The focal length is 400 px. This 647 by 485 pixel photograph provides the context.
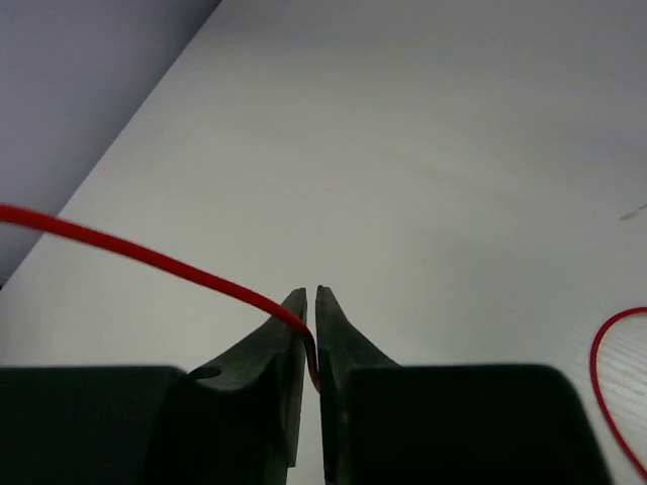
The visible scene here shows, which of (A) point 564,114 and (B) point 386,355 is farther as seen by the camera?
(A) point 564,114

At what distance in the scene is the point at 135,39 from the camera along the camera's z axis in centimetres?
64.1

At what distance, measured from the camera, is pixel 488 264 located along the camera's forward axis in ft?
0.839

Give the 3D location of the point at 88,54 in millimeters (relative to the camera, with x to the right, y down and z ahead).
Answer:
(-367, -296, 611)

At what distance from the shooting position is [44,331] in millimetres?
487

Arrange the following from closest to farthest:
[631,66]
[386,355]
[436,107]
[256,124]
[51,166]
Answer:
[386,355] < [631,66] < [436,107] < [256,124] < [51,166]

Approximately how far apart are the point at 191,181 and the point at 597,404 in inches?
18.84

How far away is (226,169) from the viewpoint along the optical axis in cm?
44.1

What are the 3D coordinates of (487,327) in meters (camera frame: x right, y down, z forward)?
(0.098, 0.050, 0.240)

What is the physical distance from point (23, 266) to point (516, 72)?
0.686 metres

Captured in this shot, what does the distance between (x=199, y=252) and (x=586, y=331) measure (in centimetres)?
33.2

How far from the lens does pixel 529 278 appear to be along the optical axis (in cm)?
24.0

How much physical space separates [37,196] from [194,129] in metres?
0.341

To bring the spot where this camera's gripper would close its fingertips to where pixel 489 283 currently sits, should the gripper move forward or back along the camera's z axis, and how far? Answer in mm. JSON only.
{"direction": "forward", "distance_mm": 101}

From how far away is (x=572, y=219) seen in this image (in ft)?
0.794

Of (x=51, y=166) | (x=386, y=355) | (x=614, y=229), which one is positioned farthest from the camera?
(x=51, y=166)

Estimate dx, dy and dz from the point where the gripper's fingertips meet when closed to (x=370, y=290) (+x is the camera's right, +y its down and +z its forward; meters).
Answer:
(0.038, 0.013, 0.141)

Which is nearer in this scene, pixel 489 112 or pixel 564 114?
pixel 564 114

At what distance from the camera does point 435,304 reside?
0.859 ft

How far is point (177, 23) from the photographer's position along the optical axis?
67.0 centimetres

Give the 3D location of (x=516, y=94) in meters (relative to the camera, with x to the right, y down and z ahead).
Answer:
(0.144, -0.114, 0.300)

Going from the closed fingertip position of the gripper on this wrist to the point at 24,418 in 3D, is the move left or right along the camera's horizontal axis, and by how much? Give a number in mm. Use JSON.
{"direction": "left", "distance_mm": 18}

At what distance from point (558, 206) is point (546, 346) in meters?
0.089

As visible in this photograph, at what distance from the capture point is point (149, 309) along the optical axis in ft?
1.332

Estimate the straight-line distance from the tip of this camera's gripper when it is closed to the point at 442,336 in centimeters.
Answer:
13.4

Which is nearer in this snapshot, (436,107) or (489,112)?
(489,112)
